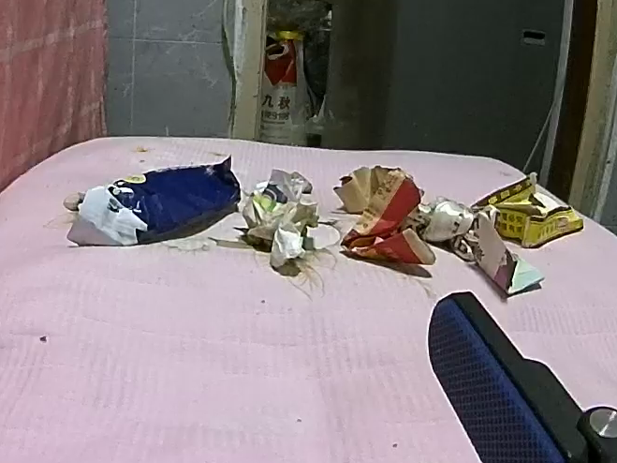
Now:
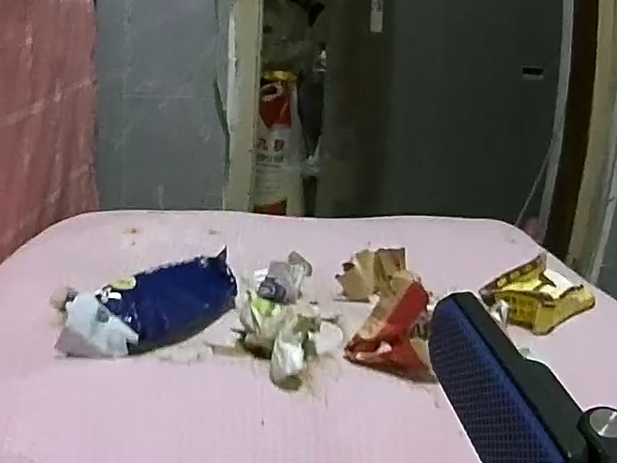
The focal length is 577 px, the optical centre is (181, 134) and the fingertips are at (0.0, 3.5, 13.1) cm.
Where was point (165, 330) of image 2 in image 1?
[172, 223]
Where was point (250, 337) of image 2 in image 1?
[252, 231]
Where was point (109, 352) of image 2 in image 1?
[119, 241]
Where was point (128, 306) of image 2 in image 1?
[138, 199]
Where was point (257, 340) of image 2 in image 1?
[258, 233]
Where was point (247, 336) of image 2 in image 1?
[249, 230]
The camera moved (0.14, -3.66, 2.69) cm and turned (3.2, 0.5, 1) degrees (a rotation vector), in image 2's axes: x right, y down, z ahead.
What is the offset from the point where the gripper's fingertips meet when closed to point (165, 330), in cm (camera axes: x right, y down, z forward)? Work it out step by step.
Same point in image 1: (172, 223)
Lens distortion: too large to triangulate
Depth by eye ≈ 30.4 cm
Right of the camera ≈ -0.9 cm
Down from the camera ≈ 10.8 cm
From the fingertips = (right, down, depth) - fingertips = (-0.9, 10.8, 30.4) - (0.0, 3.5, 13.1) = (-0.9, 7.3, 17.3) cm
Between the fingers? no
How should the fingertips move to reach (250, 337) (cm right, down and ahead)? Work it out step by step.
Same point in image 1: (252, 231)
Lens distortion: too large to triangulate
Depth by eye ≈ 30.1 cm
Right of the camera ≈ 3.8 cm
Down from the camera ≈ 11.2 cm
From the fingertips = (right, down, depth) - fingertips = (3.8, 11.2, 30.1) - (0.0, 3.5, 13.1) = (3.8, 7.7, 17.0) cm
Between the fingers? no
